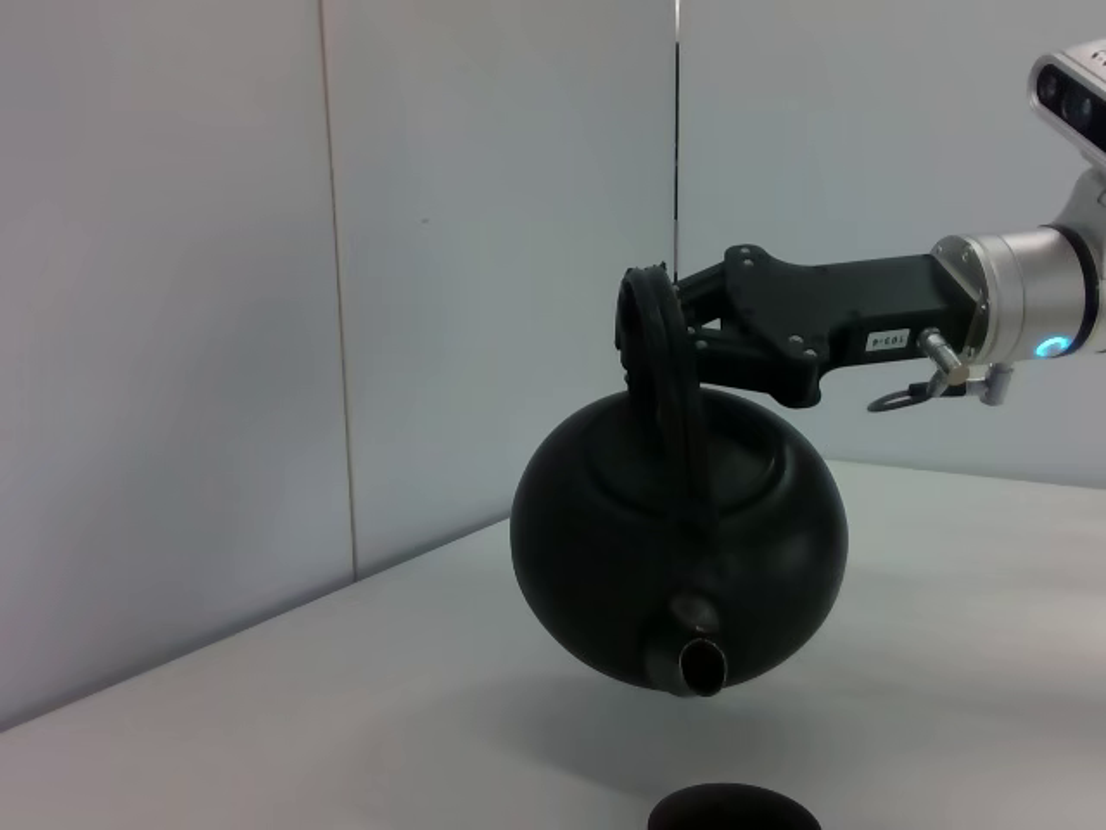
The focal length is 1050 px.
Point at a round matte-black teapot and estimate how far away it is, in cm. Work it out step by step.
Position in the image: (681, 536)
Edge pixels: (576, 414), (781, 659)
Size in the image = √((781 - 576)² + (659 - 414)²) = 319 px
True size ≈ 11.6 cm
Distance from the camera = focal length · true size / size in the image = 1050 · 11.6 / 319 = 38.2 cm
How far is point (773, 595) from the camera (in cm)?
35.4
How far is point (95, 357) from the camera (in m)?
0.486
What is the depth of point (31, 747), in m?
0.444
